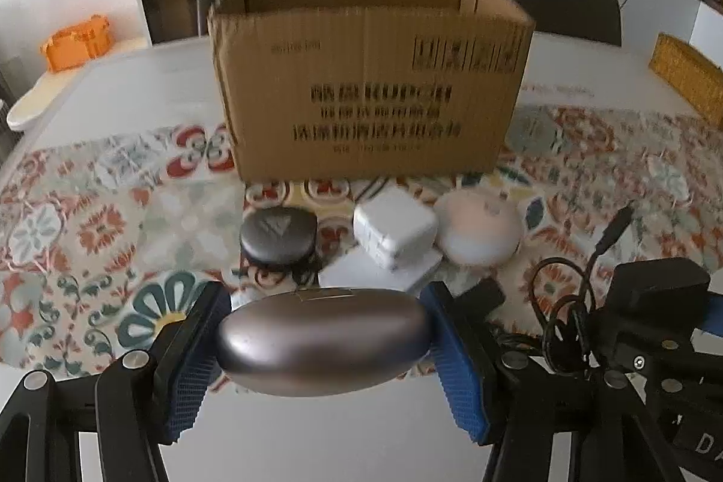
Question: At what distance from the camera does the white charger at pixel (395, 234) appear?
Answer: around 22.5cm

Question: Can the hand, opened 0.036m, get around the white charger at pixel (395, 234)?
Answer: no

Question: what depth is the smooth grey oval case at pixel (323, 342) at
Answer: around 8.8cm

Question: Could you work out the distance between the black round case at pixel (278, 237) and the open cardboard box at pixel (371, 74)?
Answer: around 12.6cm

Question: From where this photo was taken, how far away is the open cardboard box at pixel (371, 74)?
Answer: around 23.7cm

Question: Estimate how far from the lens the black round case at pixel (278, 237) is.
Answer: around 24.9cm

